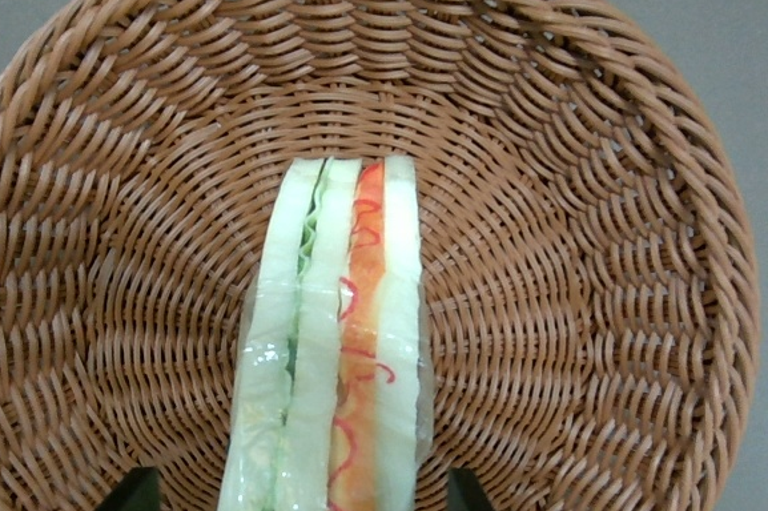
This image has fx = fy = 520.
how should u move the fingers to reach the sandwich at <325, 386> (side, height, depth)
Right: 0.7 cm, up: 3.8 cm, back: 2.3 cm
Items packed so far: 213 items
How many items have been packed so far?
213 items
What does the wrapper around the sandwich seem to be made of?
It seems to be made of clear plastic film.
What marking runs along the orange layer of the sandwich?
Wavy red squiggles run along the orange layer.
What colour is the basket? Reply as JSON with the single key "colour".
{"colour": "brown"}
